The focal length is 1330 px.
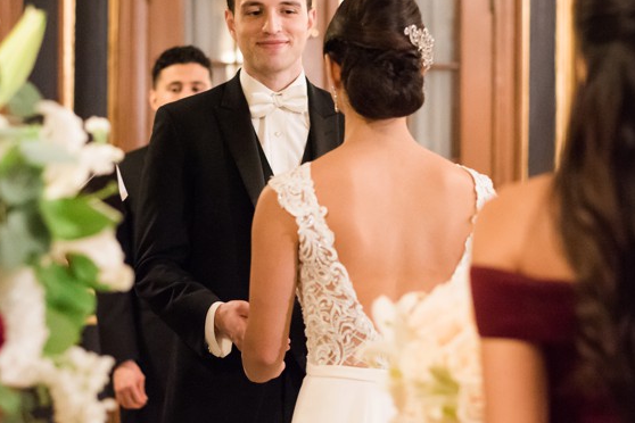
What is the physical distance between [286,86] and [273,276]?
0.86 m

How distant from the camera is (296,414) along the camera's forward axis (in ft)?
8.73

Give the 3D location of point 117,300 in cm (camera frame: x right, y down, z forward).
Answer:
(-66, 30, 440)

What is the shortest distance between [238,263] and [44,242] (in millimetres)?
1665

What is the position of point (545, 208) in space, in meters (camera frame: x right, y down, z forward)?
(0.27, 0.00, 1.57)

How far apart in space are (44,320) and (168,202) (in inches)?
63.3

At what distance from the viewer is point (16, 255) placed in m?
1.48

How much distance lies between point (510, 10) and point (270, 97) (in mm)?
4126

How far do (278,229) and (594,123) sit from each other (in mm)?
1096

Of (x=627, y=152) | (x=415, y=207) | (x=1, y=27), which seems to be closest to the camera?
(x=627, y=152)

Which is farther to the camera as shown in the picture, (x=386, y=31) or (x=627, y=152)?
(x=386, y=31)

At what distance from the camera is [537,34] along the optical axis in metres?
7.28

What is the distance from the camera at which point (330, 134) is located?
3320 millimetres

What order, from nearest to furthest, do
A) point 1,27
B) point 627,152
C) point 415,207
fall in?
point 627,152, point 415,207, point 1,27

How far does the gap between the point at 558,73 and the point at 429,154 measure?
4.86 metres

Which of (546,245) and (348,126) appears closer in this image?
(546,245)

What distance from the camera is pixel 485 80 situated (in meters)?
7.12

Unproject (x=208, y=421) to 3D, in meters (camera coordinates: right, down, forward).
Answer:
(-0.25, 0.48, 3.04)

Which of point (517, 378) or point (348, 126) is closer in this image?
point (517, 378)

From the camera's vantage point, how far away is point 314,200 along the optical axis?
2531 millimetres

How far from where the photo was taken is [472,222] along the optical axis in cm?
257

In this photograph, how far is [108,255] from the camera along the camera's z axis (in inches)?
62.9

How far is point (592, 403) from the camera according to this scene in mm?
1593
